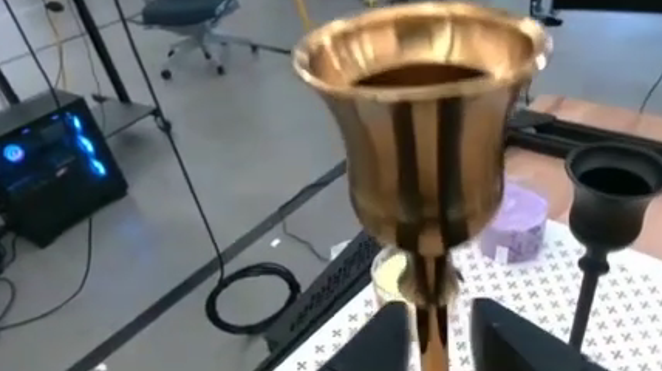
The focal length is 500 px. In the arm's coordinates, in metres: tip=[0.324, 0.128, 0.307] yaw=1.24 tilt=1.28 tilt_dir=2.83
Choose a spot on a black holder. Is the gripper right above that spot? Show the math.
Black holder: at (619, 172)
Where the gripper would land: (434, 316)
Error right in the image ≈ 0.066 m
Error up in the image ≈ 0.068 m
Image right, in the arm's axes = (cos(yaw), sin(yaw)) = (cos(1.24), sin(1.24)) = (0.325, 0.946)
Image up, in the arm's axes = (-sin(yaw), cos(yaw)) = (-0.946, 0.325)
Move = error right × image right + error up × image up = 0.066 × (0.325, 0.946) + 0.068 × (-0.946, 0.325) = (-0.043, 0.085) m
New position = tip + move = (0.324, 0.128) + (-0.043, 0.085) = (0.281, 0.213) m
Distance to move = √((-0.043)² + 0.085²) = 0.095 m
Lined up (within 0.02 m)? 0.095 ≥ 0.02, so no
